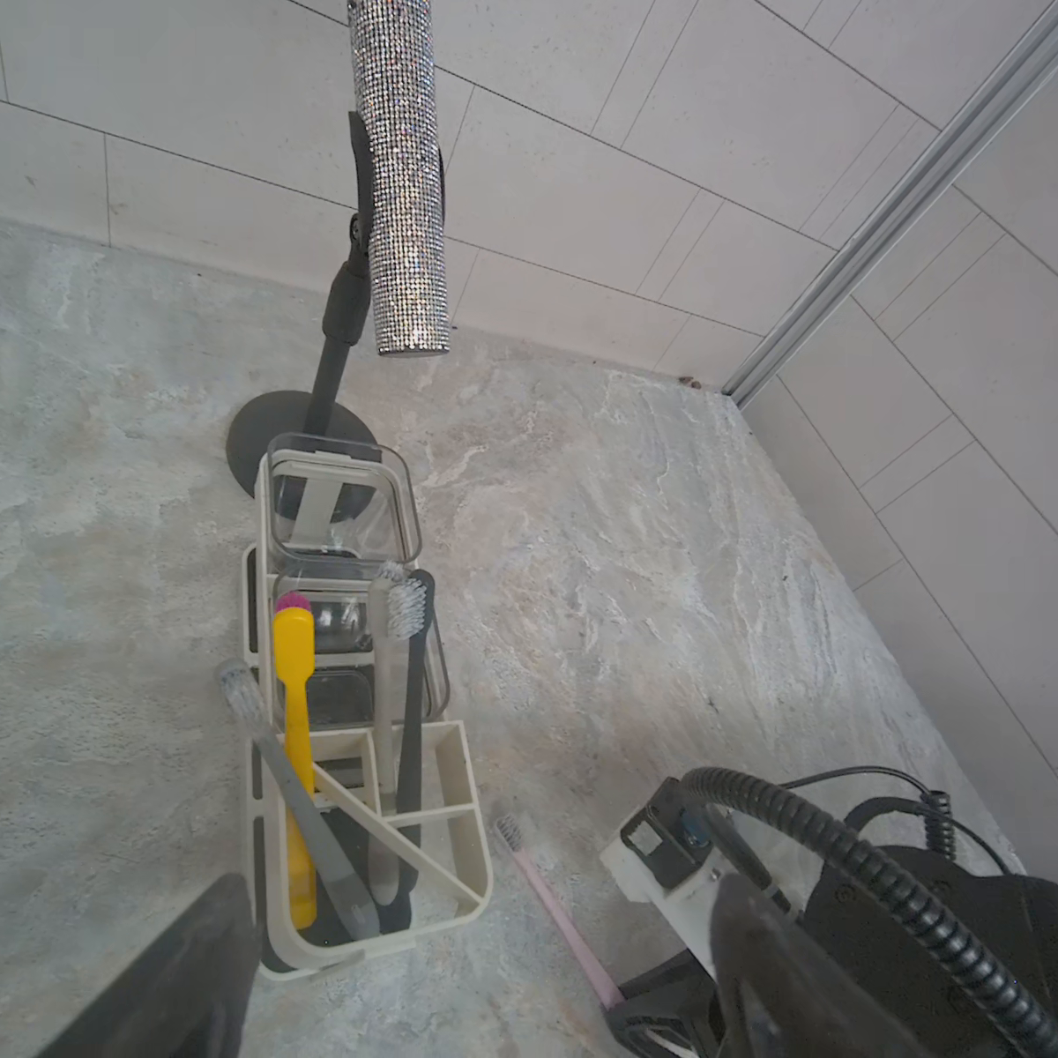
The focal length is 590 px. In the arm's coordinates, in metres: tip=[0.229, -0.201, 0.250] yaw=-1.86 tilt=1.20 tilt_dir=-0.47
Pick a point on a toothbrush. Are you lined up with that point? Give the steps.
Toothbrush: at (555, 907)
Going straight down, the gripper lands at: (260, 1012)
Offset right in the picture ≈ 0.152 m
Offset up in the picture ≈ 0.049 m
Picture right, in the arm's axes = (cos(yaw), sin(yaw)) = (cos(-1.86), sin(-1.86)) = (-0.285, -0.958)
Picture up, in the arm's axes = (-sin(yaw), cos(yaw)) = (0.958, -0.285)
Move = offset right * picture right + offset up * picture up = 0.152 * (-0.285, -0.958) + 0.049 * (0.958, -0.285) = (0.004, -0.160) m
New position = tip + move = (0.229, -0.201) + (0.004, -0.160) = (0.233, -0.361) m
Length of the move = sqrt(0.004^2 + (-0.160)^2) = 0.160 m
Lined up (within 0.02 m)? 0.160 >= 0.02, so no
